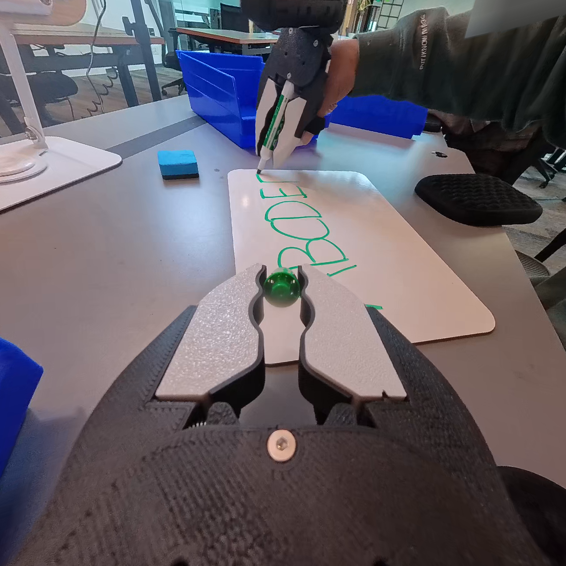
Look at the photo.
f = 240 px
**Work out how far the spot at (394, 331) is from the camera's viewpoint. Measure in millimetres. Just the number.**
84

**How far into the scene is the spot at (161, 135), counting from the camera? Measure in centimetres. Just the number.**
45.0

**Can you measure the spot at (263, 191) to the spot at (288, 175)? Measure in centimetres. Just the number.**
7.2

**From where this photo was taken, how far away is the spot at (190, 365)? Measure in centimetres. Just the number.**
7.1

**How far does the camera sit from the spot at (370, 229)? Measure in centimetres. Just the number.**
29.9

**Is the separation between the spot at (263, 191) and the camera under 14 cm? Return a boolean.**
false

